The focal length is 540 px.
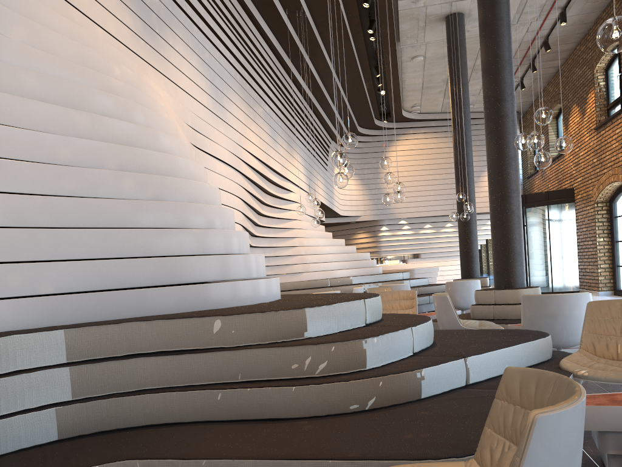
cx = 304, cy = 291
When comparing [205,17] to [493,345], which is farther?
[205,17]

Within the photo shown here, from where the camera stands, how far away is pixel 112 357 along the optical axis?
9.18 ft

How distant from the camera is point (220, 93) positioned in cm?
667

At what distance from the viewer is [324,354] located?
2.76 meters

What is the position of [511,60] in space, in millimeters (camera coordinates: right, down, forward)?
(2490, -2785, 6463)

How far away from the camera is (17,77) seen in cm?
293

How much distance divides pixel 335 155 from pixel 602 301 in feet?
9.20

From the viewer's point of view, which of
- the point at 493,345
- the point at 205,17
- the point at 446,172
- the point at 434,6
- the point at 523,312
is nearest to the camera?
the point at 493,345

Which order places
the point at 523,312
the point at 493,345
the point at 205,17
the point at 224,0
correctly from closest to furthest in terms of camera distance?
1. the point at 493,345
2. the point at 523,312
3. the point at 205,17
4. the point at 224,0

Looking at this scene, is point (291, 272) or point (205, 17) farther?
point (291, 272)

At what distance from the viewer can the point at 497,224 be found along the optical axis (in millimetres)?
6573

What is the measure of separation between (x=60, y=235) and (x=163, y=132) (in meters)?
1.41

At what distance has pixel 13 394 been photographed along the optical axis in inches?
96.3

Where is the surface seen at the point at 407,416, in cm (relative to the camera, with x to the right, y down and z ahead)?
(50, 60, 259)

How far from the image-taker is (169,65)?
5.23 m

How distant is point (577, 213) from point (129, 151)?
44.3 ft

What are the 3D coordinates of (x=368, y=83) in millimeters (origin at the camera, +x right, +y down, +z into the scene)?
(1693, -5525, 14248)

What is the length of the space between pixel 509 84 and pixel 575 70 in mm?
8735

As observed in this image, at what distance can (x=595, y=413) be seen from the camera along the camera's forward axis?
255cm

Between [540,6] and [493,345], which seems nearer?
[493,345]

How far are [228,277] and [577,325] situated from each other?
118 inches

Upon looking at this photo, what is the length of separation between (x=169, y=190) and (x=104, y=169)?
44cm

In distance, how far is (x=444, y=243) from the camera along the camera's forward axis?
20.0 m
